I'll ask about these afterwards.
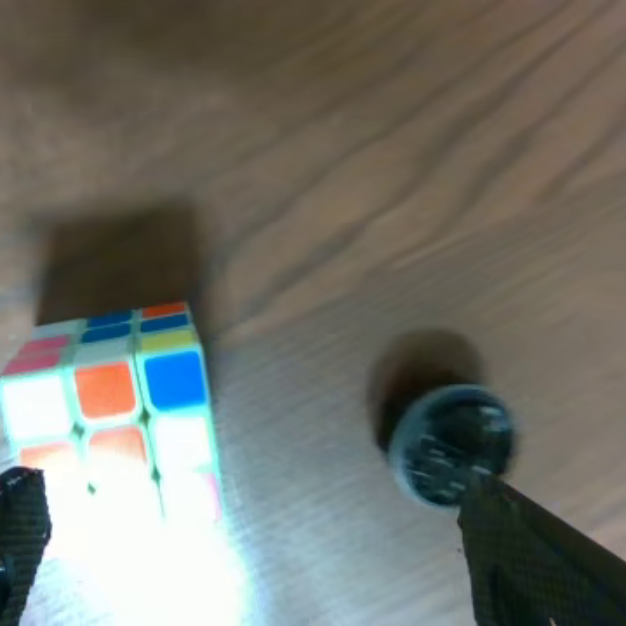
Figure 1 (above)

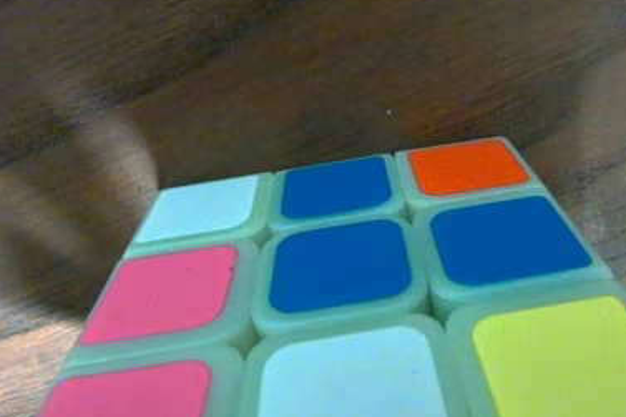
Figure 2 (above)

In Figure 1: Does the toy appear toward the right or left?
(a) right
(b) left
b
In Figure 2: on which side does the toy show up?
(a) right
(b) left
a
